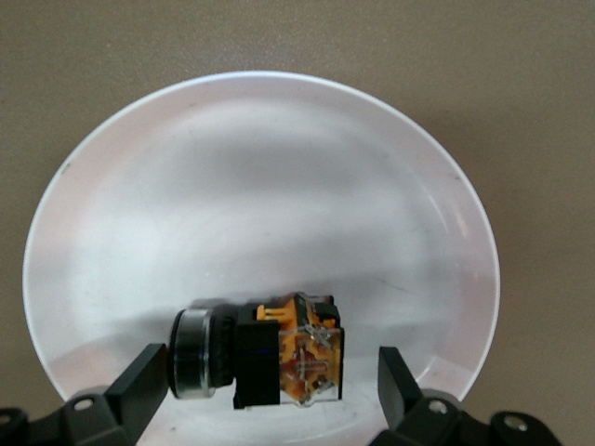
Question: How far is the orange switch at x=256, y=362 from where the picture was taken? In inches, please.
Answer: 5.3 inches.

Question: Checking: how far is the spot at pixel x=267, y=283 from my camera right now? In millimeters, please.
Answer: 158 millimeters.

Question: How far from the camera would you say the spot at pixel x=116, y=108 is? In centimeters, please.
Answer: 13.7 centimeters.

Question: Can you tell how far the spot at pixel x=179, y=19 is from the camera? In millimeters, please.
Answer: 129 millimeters.

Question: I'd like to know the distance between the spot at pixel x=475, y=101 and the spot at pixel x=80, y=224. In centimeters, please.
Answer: 16.2 centimeters.

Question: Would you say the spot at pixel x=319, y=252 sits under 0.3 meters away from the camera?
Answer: Yes.

